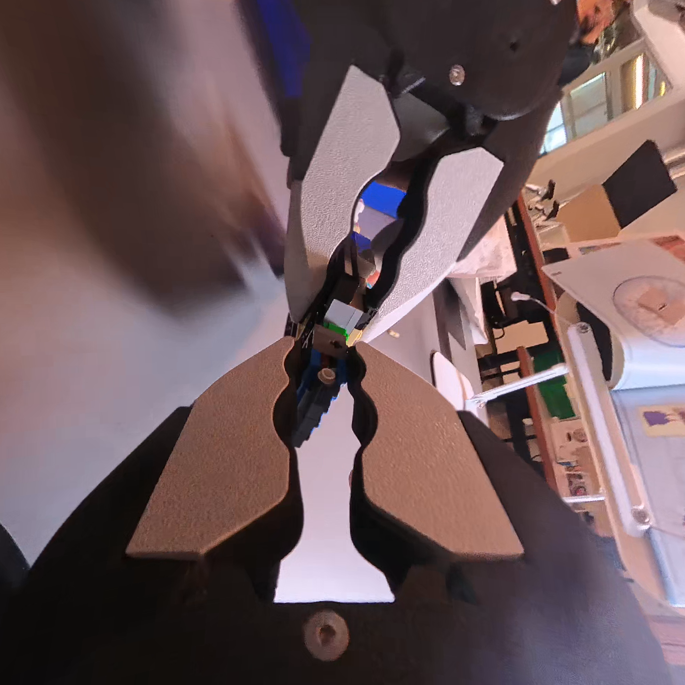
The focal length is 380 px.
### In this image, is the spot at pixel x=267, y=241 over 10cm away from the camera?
yes

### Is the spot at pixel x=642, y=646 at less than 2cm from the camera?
no

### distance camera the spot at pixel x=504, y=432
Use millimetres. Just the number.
3095

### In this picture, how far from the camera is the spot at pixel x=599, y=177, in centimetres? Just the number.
476.8

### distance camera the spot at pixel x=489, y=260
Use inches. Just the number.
22.3

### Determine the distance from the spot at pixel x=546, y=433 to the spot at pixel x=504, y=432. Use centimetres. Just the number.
162.4

